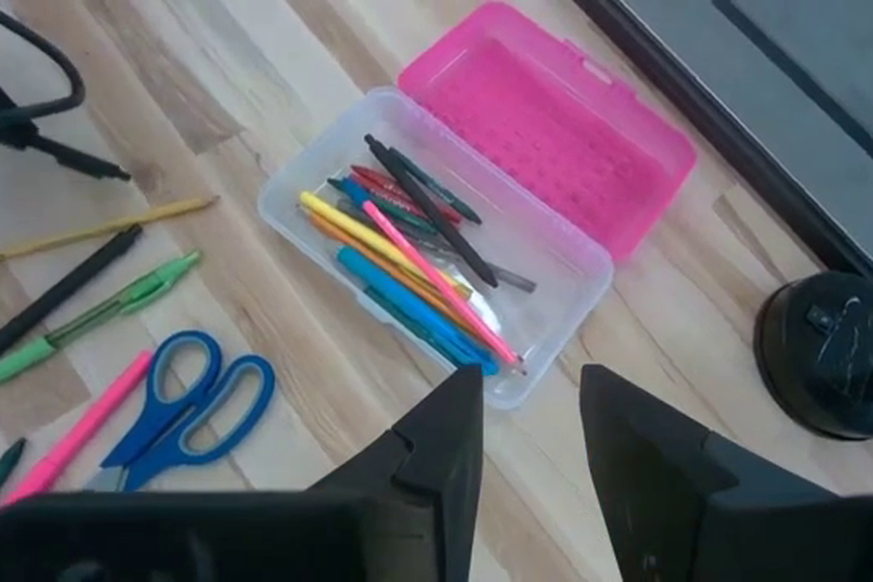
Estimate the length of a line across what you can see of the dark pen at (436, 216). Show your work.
Physical size ≈ 14.1 cm
Endpoints: (367, 135), (495, 285)
Apparent size = √((495 − 367)² + (285 − 135)²) = 197 px
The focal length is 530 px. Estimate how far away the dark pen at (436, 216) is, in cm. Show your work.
Depth = focal length × physical size ÷ apparent size = 530 × 14.1 ÷ 197 = 37.9 cm
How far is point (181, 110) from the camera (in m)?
0.38
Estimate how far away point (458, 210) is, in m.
0.38
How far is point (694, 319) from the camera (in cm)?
40.3
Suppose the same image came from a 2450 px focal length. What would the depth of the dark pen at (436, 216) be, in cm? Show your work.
Depth = focal length × physical size ÷ apparent size = 2450 × 14.1 ÷ 197 = 175.4 cm
